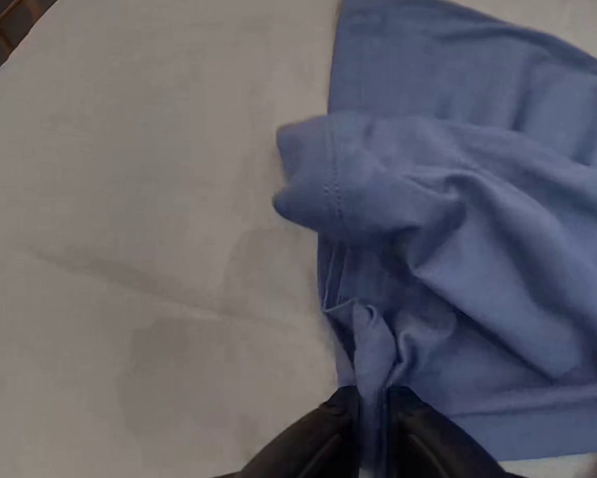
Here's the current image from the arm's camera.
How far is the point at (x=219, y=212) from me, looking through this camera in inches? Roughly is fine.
6 in.
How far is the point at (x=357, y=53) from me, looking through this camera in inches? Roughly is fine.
6 in.
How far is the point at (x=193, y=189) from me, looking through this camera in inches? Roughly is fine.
6 in.
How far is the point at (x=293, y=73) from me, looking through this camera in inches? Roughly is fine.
7 in.
